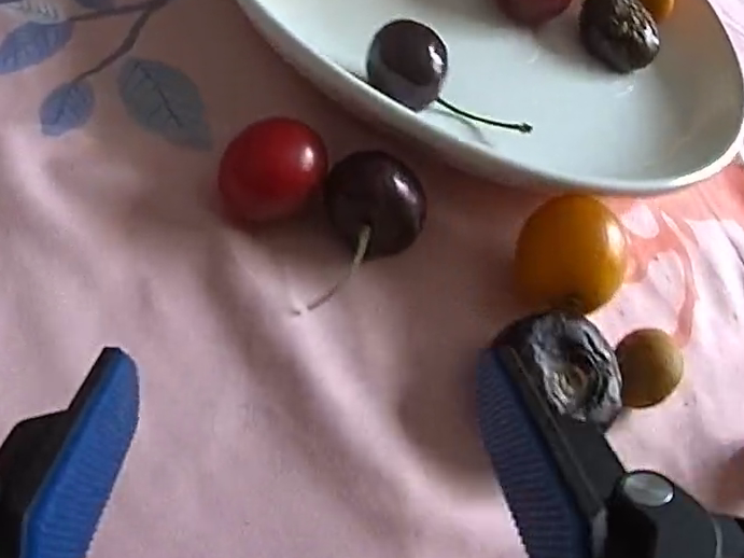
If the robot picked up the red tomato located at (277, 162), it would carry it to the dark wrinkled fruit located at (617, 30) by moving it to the right in the frame.
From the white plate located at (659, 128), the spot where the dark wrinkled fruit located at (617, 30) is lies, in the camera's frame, 1.5 cm to the left, 4.3 cm up and 0.6 cm forward.
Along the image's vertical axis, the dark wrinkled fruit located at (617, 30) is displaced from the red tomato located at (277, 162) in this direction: up.
